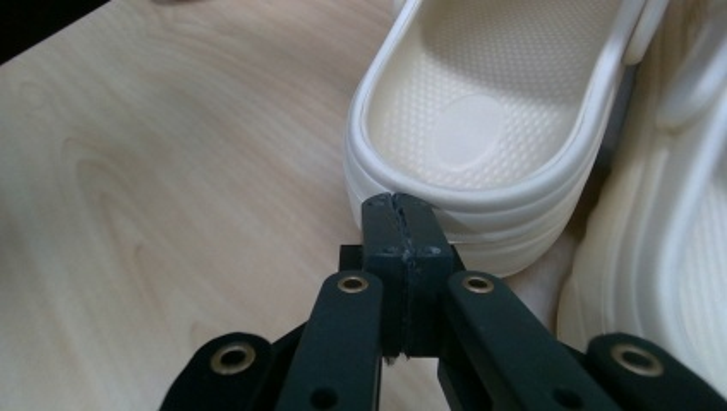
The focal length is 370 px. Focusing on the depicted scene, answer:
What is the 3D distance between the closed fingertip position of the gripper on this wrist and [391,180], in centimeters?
1.4

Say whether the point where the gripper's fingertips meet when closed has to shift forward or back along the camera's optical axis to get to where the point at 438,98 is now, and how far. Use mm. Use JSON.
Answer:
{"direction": "forward", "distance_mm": 52}

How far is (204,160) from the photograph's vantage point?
8.44 inches

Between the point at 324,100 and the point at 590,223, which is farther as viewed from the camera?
the point at 324,100

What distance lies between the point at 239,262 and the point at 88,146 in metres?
0.149

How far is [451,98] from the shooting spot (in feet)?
0.539

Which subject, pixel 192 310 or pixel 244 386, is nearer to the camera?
pixel 244 386

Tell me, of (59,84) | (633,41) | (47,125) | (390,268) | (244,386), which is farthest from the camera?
(59,84)

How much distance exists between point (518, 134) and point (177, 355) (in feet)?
0.546

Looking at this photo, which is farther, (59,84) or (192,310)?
(59,84)

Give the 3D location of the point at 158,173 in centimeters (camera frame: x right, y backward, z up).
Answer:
(-11.8, -21.5, 1.8)

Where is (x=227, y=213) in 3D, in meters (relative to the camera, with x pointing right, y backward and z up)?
(-0.070, -0.192, -0.004)

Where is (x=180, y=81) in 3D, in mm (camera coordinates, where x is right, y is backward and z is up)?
(-126, -257, 86)

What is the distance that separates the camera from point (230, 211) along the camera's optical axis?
0.193m

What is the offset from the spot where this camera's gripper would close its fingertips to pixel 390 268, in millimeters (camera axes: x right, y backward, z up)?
(-3, 33, -7)

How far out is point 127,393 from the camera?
6.05 inches

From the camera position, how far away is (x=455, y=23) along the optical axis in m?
0.176

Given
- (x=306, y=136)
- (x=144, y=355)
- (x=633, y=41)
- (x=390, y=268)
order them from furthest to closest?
(x=306, y=136)
(x=144, y=355)
(x=633, y=41)
(x=390, y=268)

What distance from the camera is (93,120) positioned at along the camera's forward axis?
0.251 meters

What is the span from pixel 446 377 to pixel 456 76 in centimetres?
13.4

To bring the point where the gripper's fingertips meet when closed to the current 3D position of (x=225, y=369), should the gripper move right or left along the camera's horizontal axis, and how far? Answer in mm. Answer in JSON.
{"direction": "left", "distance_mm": 29}

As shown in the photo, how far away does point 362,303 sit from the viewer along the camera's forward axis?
0.067m

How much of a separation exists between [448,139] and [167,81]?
0.693 ft

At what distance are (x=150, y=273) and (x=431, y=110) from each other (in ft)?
0.507

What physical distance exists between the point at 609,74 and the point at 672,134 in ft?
0.130

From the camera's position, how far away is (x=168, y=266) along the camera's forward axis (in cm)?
18.2

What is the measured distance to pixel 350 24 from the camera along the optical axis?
0.257m
